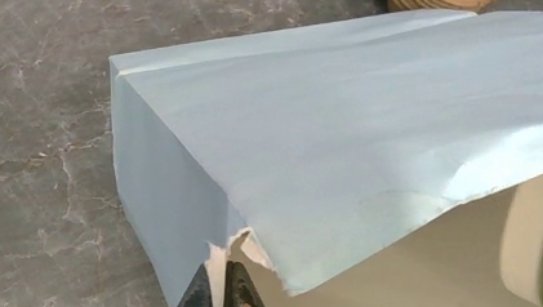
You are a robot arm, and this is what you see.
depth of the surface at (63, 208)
33.8 cm
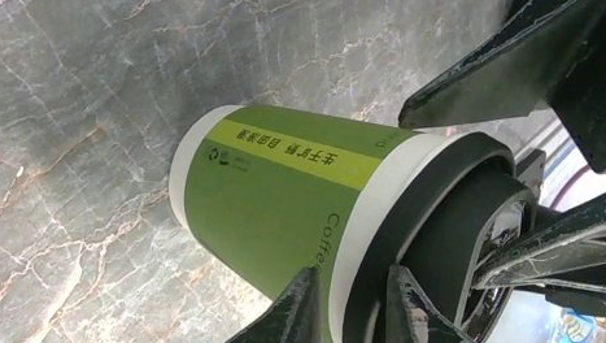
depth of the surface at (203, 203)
20.6 cm
